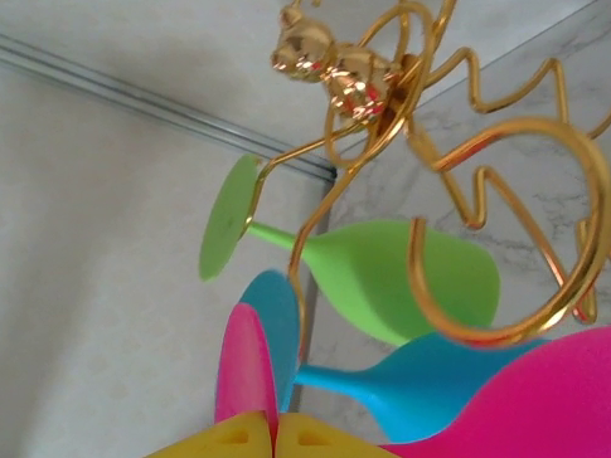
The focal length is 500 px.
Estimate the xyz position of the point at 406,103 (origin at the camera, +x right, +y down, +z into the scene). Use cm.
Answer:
(3.6, -4.5, 18.2)

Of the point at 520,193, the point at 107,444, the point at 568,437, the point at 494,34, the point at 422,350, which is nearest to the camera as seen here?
the point at 568,437

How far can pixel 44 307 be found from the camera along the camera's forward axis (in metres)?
0.673

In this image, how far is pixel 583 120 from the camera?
0.466 m

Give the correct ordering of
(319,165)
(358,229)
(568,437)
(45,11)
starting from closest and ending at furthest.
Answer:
(568,437) → (358,229) → (45,11) → (319,165)

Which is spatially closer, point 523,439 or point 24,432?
point 523,439

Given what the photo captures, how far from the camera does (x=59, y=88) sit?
74.2 centimetres

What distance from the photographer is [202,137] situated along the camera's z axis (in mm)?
840

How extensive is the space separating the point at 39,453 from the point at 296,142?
62.4 cm

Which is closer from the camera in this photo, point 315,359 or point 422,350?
point 422,350

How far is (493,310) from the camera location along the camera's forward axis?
0.308 metres

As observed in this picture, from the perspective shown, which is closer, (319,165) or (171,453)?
(171,453)

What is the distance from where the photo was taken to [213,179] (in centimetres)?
84.2

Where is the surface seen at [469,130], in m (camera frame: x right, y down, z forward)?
(0.191, -0.116, 0.600)

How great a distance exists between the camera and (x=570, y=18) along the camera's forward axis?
0.515 meters

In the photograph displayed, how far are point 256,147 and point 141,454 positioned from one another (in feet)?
1.733

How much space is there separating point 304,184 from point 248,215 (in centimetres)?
68.5

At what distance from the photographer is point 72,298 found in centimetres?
69.5

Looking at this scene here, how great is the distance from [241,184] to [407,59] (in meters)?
0.112

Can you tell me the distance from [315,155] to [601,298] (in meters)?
0.578

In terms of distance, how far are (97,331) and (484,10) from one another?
63.8 centimetres

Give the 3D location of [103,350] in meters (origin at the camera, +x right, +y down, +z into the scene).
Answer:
(-0.296, 0.179, 0.702)

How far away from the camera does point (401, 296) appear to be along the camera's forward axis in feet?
0.933
